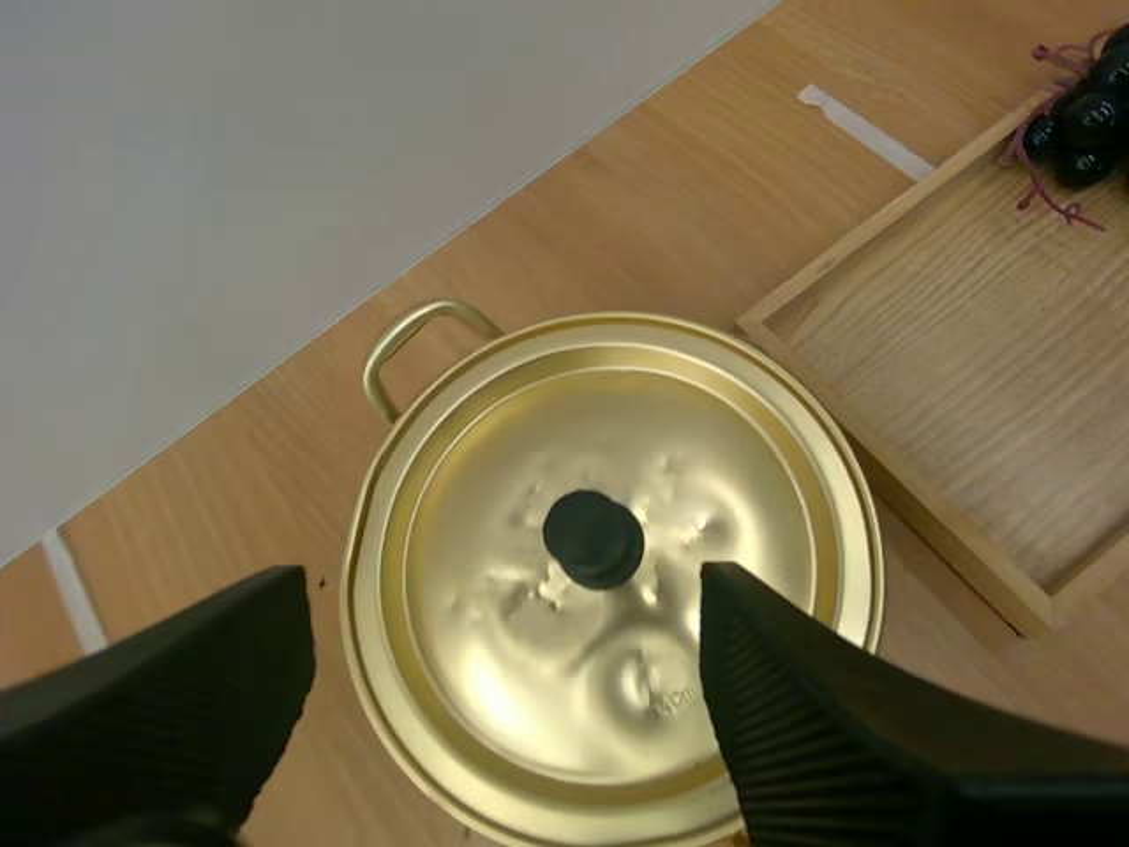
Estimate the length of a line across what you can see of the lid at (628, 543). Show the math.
Actual span ≈ 16.9 cm
Edge pixels: (436, 798), (767, 360)
Span in pixels = √((767 − 436)² + (798 − 360)²) = 549 px
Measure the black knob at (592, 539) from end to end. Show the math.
Actual span ≈ 2.5 cm
Edge pixels: (571, 577), (614, 502)
Span in pixels = √((614 − 571)² + (577 − 502)²) = 86 px
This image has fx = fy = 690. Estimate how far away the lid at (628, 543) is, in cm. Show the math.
Distance = focal length × actual span / span in pixels = 690 × 16.9 / 549 = 21.2 cm
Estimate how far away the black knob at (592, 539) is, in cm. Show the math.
Distance = focal length × actual span / span in pixels = 690 × 2.5 / 86 = 20.1 cm
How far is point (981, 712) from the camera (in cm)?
6.5
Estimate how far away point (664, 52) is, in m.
0.363
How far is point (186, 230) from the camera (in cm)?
27.4
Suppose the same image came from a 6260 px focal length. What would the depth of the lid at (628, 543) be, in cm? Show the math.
Distance = focal length × actual span / span in pixels = 6260 × 16.9 / 549 = 192.7 cm
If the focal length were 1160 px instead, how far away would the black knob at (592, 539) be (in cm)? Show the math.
Distance = focal length × actual span / span in pixels = 1160 × 2.5 / 86 = 33.7 cm
